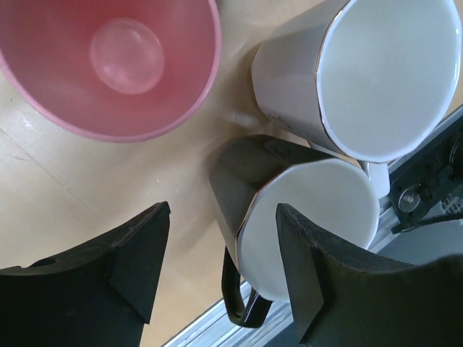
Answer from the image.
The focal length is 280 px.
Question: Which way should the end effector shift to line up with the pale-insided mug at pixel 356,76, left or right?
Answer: right

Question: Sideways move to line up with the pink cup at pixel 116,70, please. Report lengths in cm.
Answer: left by 7.3 centimeters

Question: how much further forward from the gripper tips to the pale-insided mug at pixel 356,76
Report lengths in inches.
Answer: 2.5 inches

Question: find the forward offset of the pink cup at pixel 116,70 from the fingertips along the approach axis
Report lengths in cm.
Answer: 9.6 centimeters

